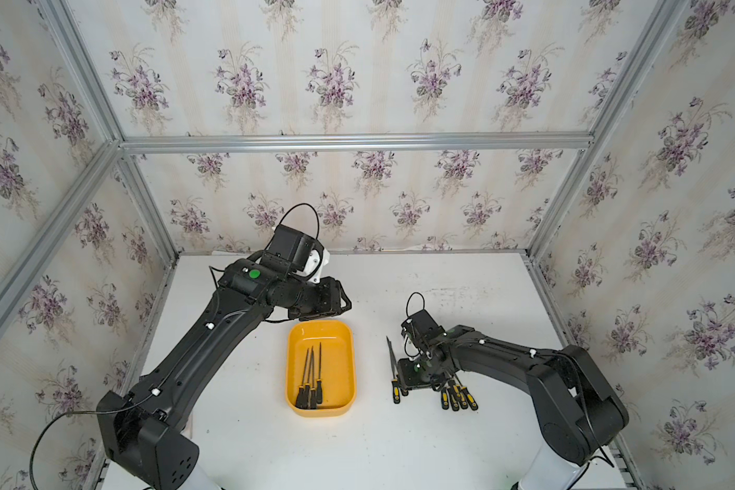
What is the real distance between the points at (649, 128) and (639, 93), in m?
0.110
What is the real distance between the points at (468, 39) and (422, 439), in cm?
88.7
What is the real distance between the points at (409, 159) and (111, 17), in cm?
73.3
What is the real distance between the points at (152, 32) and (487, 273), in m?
1.057
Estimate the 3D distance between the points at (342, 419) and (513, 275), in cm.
70.9
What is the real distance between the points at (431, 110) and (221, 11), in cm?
50.9
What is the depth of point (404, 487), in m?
0.805
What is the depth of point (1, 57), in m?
0.649
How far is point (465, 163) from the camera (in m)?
1.051
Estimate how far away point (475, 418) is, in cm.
89.5
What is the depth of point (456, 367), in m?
0.679
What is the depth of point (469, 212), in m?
1.176
